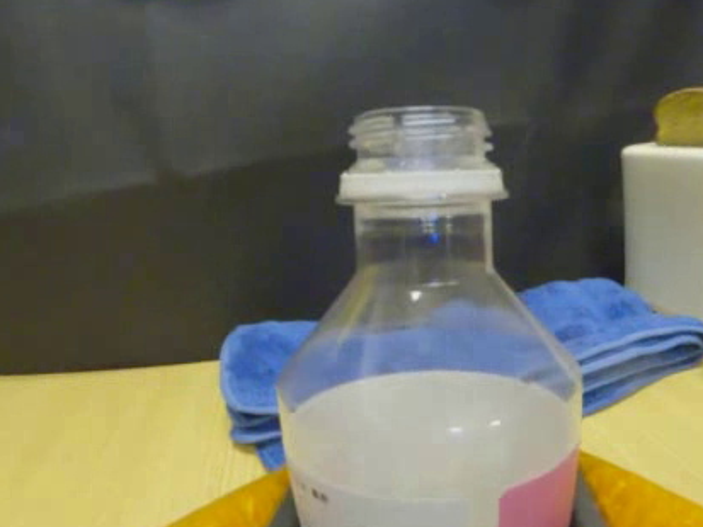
[INFO] closer to camera (point column 366, row 317 vs point column 513, row 177): Point column 366, row 317
[INFO] point column 395, row 14 camera distance: 423 mm
[INFO] point column 11, row 17 z-depth: 406 mm
[INFO] estimated 3D distance, point column 479, row 352 to point column 395, row 14: 415 mm
[INFO] point column 450, row 442 distance to camera: 94 mm
[INFO] closer to camera (point column 87, row 419 vs point column 479, row 352): Point column 479, row 352
